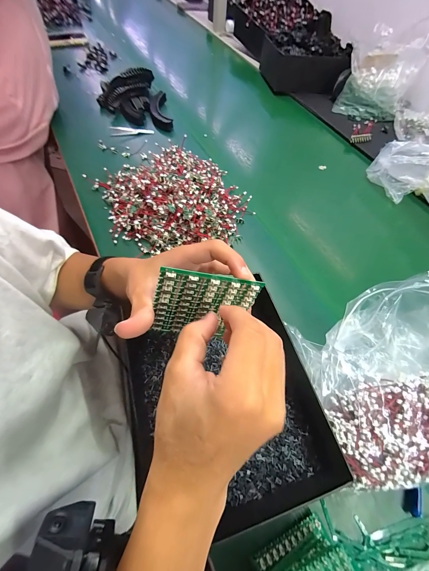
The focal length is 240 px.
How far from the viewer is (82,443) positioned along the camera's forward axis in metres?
0.354

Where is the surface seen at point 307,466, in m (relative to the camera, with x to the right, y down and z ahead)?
(0.100, 0.194, 0.261)

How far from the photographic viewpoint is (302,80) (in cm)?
76.2

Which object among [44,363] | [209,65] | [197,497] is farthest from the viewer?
[209,65]

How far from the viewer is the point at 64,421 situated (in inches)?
14.06

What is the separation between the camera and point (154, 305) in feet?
0.695

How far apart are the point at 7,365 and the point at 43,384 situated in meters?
0.054

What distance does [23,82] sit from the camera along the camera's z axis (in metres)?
0.474

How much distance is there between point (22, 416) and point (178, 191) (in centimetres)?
37.8

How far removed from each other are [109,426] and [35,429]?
0.118 m

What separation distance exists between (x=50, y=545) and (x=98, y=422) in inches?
11.78

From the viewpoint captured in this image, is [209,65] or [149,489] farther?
[209,65]

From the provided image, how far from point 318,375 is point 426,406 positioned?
10.3cm

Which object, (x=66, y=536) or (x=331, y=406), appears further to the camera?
(x=331, y=406)

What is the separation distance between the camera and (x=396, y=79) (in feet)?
2.296

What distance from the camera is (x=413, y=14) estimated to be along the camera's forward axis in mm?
822

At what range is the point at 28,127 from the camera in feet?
1.737

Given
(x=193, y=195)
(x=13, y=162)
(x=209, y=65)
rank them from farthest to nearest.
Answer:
(x=209, y=65) → (x=13, y=162) → (x=193, y=195)

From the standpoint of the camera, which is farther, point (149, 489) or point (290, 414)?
point (290, 414)

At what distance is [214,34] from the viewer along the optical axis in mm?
991

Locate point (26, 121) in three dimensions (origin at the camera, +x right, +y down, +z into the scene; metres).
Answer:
(-0.398, -0.347, 0.515)

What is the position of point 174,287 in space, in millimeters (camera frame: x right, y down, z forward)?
(-32, 1, 199)

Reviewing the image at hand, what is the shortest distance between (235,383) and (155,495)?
0.082 metres
